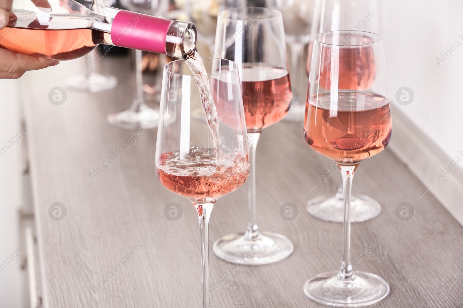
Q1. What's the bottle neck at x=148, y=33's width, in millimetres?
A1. about 27 mm

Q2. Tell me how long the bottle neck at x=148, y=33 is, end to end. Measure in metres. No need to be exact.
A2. about 0.08 m

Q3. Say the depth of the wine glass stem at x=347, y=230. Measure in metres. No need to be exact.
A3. about 0.73 m

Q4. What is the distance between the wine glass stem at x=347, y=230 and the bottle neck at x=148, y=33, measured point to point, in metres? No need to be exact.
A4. about 0.25 m

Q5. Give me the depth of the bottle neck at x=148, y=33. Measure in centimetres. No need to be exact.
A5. about 65 cm

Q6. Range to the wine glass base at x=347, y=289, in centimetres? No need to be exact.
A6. about 73 cm

